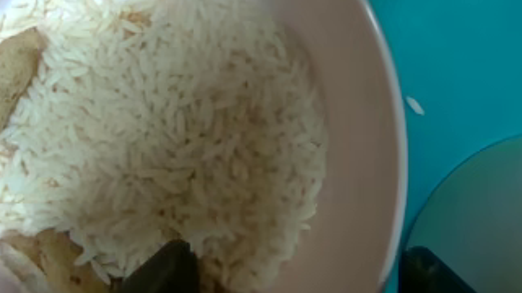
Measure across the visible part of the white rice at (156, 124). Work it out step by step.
Real size ≈ 7.3 cm
Opposite edges: (31, 83), (323, 180)
Size in pixels = √((323 − 31)² + (180 − 83)²) = 308 px
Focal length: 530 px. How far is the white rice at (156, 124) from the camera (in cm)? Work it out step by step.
Distance from the camera = focal length × real size / size in pixels = 530 × 7.3 / 308 = 12.6 cm
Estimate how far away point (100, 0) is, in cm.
12.6
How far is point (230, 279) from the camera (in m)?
0.123
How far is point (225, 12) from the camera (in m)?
0.123
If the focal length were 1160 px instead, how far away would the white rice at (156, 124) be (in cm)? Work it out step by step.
Distance from the camera = focal length × real size / size in pixels = 1160 × 7.3 / 308 = 27.5 cm
